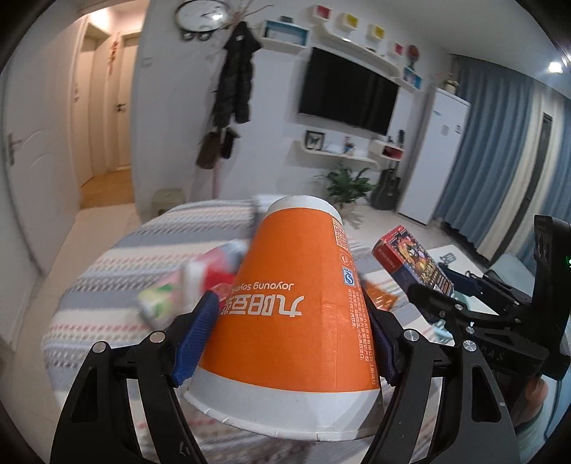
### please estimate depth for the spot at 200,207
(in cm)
Roughly 45 centimeters

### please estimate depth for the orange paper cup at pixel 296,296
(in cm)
Roughly 8 centimeters

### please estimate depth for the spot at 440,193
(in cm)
Roughly 214 centimeters

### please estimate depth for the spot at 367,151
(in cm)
Roughly 215 centimeters

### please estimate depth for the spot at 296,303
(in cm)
Roughly 8 centimeters

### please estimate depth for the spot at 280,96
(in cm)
Roughly 152 centimeters

